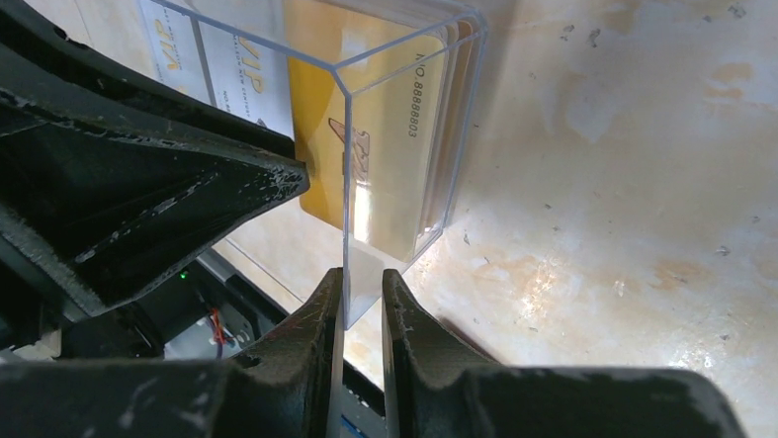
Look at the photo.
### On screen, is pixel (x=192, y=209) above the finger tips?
Yes.

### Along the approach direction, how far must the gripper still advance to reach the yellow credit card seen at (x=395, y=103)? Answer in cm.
Estimated 2.5 centimeters.

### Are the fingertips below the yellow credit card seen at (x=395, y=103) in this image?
Yes.

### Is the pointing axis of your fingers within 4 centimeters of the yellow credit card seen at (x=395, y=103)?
no

